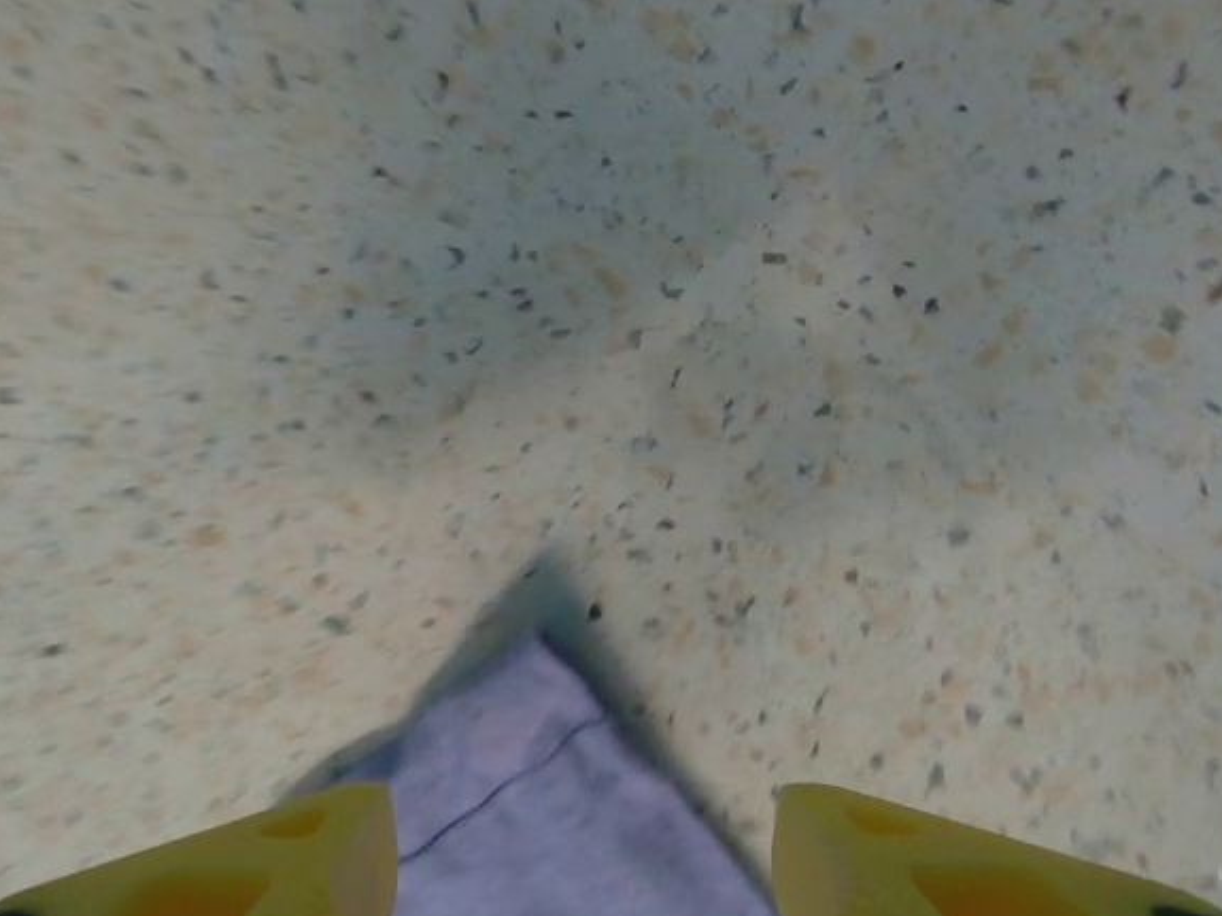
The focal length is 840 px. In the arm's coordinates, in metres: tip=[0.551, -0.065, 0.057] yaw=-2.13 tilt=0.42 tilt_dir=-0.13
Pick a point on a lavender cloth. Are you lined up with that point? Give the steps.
Lavender cloth: at (564, 887)
Going straight down, the gripper lands at: (628, 712)
Offset right in the image ≈ -0.011 m
Offset up in the image ≈ -0.030 m
Image right, in the arm's axes = (cos(yaw), sin(yaw)) = (cos(-2.13), sin(-2.13)) = (-0.531, -0.848)
Image up, in the arm's axes = (-sin(yaw), cos(yaw)) = (0.848, -0.531)
Move = offset right × image right + offset up × image up = -0.011 × (-0.531, -0.848) + (-0.030) × (0.848, -0.531) = (-0.020, 0.025) m
Target = tip + move = (0.551, -0.065) + (-0.020, 0.025) = (0.531, -0.040) m
Distance to move = √((-0.020)² + 0.025²) = 0.032 m
Lined up (within 0.02 m)? 0.032 ≥ 0.02, so no
